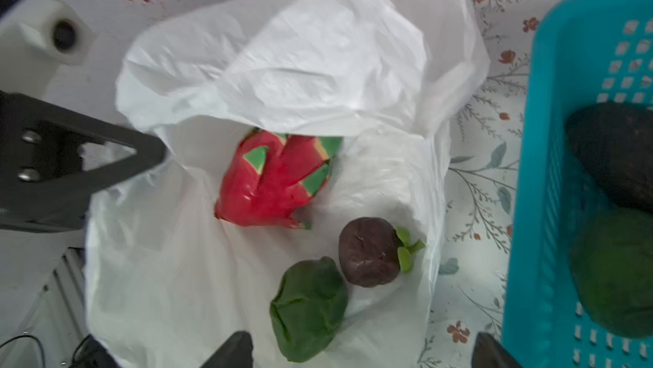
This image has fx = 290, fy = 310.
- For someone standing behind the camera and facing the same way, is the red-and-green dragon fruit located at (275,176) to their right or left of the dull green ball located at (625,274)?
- left
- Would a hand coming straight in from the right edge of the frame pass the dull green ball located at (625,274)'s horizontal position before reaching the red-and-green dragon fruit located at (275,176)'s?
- yes
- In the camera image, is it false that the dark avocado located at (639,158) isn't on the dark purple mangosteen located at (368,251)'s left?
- no
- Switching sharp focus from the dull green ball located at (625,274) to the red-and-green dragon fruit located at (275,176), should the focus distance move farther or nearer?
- farther
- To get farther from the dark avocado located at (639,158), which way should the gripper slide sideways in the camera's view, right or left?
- left
